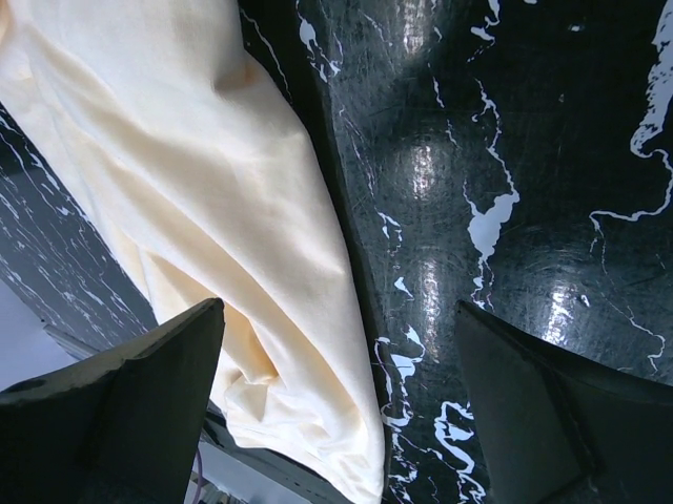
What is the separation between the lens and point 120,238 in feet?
0.853

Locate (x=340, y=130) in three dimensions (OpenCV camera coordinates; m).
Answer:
(0.000, -0.044, 0.143)

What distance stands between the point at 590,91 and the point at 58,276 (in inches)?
20.63

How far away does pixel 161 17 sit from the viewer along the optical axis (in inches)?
4.63

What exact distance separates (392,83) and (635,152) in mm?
67

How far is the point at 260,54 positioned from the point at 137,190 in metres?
0.100

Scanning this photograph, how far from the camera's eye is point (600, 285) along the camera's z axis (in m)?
0.133

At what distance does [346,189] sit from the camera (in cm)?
16.0

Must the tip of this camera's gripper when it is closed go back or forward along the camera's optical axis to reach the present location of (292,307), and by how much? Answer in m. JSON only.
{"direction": "forward", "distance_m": 0.047}

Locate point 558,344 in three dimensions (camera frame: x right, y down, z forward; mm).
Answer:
(85, 34, 159)

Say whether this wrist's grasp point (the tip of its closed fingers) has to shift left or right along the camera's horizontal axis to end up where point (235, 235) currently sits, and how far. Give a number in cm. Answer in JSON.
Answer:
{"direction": "left", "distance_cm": 4.6}

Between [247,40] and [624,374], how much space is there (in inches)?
5.58

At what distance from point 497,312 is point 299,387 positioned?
0.132 meters

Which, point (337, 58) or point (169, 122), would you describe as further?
point (169, 122)

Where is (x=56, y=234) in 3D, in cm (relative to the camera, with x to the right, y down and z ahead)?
(-25.4, -2.0, 36.4)

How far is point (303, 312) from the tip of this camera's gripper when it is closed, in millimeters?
50

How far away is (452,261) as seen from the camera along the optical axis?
0.157 metres

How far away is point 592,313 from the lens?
0.464 feet

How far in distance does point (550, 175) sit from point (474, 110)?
0.029 m

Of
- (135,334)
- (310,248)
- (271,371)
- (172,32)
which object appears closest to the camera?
(172,32)

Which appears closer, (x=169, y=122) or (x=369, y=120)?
(x=369, y=120)

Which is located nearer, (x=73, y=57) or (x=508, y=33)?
(x=508, y=33)

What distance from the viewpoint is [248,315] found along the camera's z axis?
0.707 ft

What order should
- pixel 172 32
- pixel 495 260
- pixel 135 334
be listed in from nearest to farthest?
pixel 172 32, pixel 495 260, pixel 135 334

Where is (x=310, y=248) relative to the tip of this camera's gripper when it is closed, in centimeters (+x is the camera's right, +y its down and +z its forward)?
(-1.1, -2.3, 2.7)

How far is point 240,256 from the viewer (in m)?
0.188

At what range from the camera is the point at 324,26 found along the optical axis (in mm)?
121
